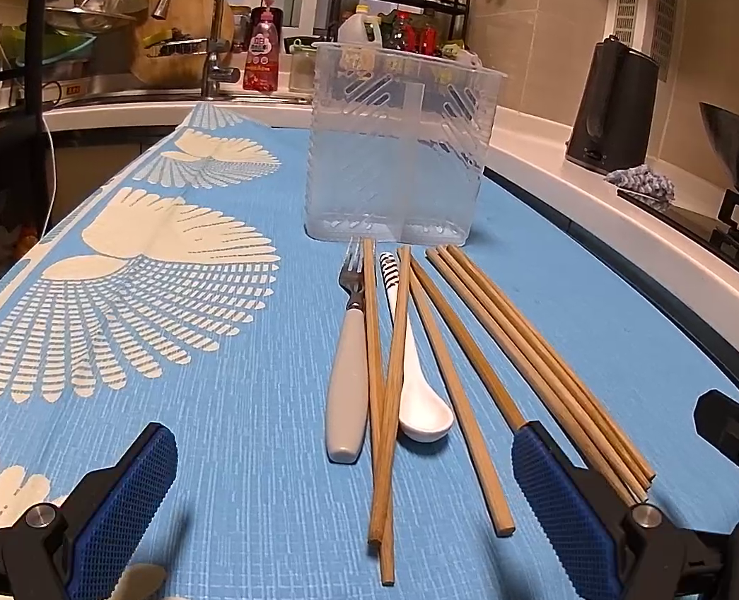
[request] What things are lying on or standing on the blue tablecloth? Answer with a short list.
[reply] Fork, spoon, wooden chopsticks, clear plastic basket
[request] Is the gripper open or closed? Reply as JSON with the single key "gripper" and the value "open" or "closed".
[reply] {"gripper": "open"}
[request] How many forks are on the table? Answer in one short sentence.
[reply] There is one fork on the table.
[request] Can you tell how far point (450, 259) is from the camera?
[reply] 33 centimeters
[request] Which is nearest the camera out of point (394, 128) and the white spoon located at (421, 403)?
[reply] the white spoon located at (421, 403)
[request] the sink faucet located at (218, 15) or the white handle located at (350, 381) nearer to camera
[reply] the white handle
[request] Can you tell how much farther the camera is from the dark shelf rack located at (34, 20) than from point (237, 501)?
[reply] 35 centimeters
